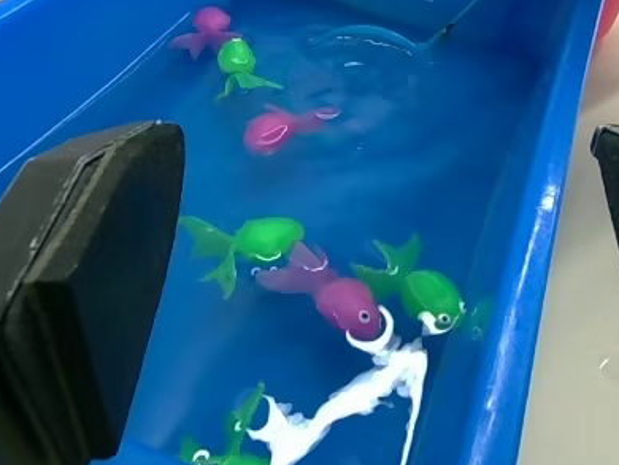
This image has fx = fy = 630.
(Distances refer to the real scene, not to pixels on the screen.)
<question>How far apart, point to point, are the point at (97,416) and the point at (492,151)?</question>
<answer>Around 8.9 in.</answer>
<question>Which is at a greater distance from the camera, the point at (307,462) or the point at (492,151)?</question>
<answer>The point at (492,151).</answer>
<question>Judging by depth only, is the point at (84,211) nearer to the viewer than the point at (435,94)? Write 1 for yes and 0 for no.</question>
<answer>1</answer>
